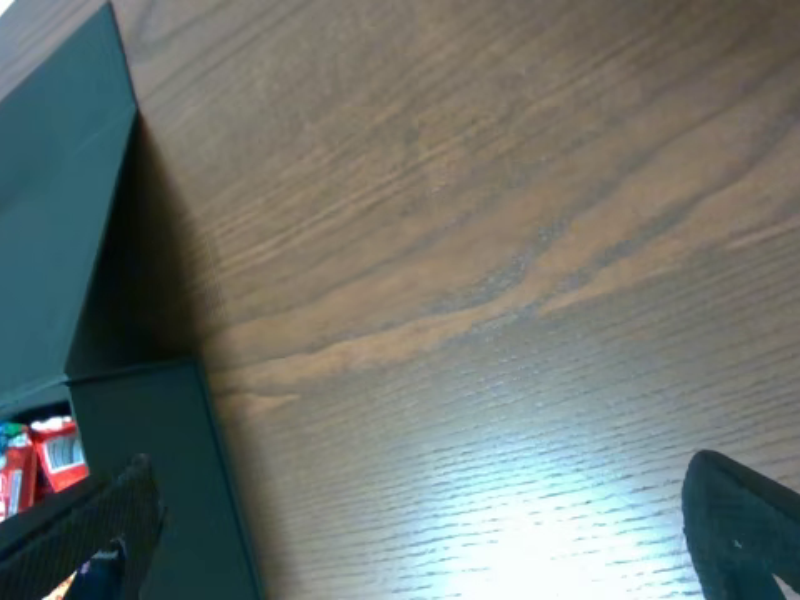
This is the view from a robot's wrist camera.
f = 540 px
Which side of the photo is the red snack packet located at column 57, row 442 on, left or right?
Left
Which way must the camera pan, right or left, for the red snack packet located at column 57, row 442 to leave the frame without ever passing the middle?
Right
